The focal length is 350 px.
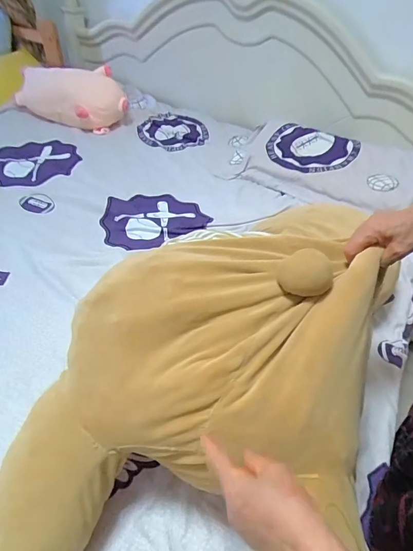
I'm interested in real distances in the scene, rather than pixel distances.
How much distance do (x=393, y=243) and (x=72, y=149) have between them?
129.8 cm

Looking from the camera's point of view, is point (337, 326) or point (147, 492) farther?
point (147, 492)

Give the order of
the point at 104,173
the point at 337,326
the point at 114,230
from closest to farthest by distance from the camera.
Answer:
the point at 337,326 < the point at 114,230 < the point at 104,173

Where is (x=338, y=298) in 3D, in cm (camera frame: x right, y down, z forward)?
(17.9, 3.2, 47.9)

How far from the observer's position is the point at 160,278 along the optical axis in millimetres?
494

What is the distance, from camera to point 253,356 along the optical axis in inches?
17.28

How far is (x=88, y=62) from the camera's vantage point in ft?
6.161

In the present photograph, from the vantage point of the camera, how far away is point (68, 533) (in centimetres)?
45.8

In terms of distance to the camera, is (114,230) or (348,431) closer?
(348,431)

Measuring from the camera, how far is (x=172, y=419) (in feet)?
1.433

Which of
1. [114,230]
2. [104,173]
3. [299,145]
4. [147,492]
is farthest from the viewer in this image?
[299,145]

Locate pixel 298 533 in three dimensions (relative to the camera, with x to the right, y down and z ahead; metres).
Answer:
(0.075, 0.210, 0.287)

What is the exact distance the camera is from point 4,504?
17.73 inches

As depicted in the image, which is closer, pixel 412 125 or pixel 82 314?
pixel 82 314

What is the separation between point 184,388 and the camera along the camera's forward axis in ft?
1.414

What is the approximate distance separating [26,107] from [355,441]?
1.735 m

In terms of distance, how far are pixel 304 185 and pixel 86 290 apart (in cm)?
82.2

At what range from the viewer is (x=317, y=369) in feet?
1.481

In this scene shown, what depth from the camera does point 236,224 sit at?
3.730 ft

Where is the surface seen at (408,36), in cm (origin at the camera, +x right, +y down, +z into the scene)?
(60.2, -71.3, 105.4)

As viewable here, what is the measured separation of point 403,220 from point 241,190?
0.862 metres

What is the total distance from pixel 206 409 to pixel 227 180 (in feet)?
3.414

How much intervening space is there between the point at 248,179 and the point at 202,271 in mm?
917
